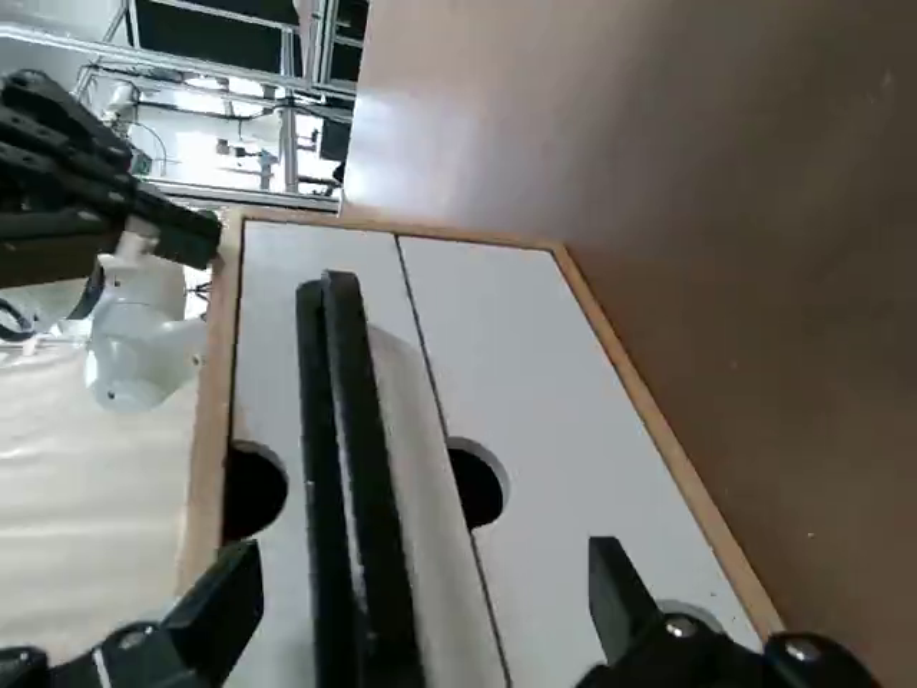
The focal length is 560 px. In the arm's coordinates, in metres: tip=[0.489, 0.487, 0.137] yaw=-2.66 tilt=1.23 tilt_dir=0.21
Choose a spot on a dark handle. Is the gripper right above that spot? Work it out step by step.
Dark handle: at (348, 473)
Going straight down, the gripper lands at: (430, 540)
Offset right in the picture ≈ -0.014 m
Offset up in the picture ≈ 0.018 m
Picture right, in the arm's axes = (cos(yaw), sin(yaw)) = (cos(-2.66), sin(-2.66)) = (-0.886, -0.463)
Picture up, in the arm's axes = (-sin(yaw), cos(yaw)) = (0.463, -0.886)
Move = offset right × picture right + offset up × picture up = -0.014 × (-0.886, -0.463) + 0.018 × (0.463, -0.886) = (0.021, -0.009) m
Goal = tip + move = (0.489, 0.487) + (0.021, -0.009) = (0.510, 0.478) m
Length of the move = √(0.021² + (-0.009)²) = 0.023 m
Lined up (within 0.02 m)? 0.023 ≥ 0.02, so no
